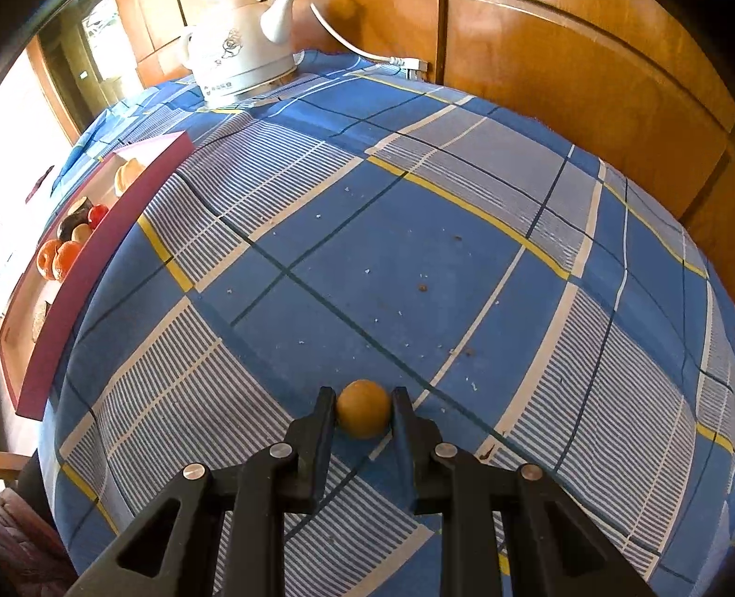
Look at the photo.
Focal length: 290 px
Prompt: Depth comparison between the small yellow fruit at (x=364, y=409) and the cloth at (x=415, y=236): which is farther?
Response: cloth

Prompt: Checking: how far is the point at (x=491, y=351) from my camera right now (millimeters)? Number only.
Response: 131

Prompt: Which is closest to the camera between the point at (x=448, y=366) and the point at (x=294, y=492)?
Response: point at (x=294, y=492)

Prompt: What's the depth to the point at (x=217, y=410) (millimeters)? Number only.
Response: 117

